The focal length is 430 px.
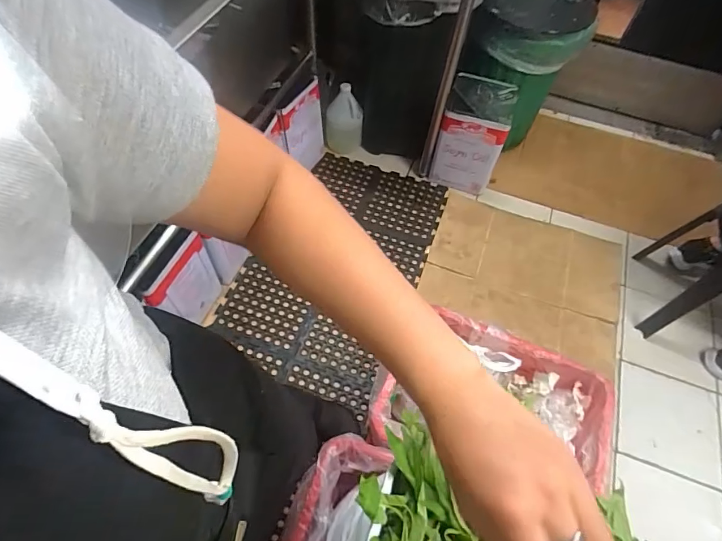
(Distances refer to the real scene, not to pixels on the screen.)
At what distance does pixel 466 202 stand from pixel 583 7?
770 millimetres

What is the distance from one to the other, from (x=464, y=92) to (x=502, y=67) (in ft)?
0.663

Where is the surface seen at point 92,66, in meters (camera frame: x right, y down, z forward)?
(-0.103, -0.079, 0.165)

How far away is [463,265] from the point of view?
1.517m

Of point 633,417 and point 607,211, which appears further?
point 607,211

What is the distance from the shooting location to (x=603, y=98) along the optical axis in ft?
6.535

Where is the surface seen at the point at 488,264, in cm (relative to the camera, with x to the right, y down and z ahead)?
(45.1, -2.1, 151.0)

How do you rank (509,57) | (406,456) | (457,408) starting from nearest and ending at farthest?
(457,408), (406,456), (509,57)

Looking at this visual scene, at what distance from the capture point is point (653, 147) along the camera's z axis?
180.2 cm

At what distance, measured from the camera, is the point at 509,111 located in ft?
5.302

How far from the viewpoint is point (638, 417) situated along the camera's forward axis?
1307mm

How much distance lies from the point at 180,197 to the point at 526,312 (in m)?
1.410

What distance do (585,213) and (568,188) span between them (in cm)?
12.9

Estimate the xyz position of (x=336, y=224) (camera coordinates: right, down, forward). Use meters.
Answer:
(-0.017, -0.032, 0.294)

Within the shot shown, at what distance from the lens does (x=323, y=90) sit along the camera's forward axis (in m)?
1.632

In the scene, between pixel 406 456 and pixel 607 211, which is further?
pixel 607 211

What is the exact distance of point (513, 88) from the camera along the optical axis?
1542 millimetres

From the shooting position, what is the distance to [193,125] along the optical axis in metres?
0.217

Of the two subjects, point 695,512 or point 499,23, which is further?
point 499,23

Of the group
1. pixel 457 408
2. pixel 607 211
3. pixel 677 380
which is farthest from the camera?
pixel 607 211

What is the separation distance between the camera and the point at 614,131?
1.943 meters

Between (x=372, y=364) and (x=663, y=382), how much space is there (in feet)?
3.025

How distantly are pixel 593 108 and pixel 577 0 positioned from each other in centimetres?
68.3
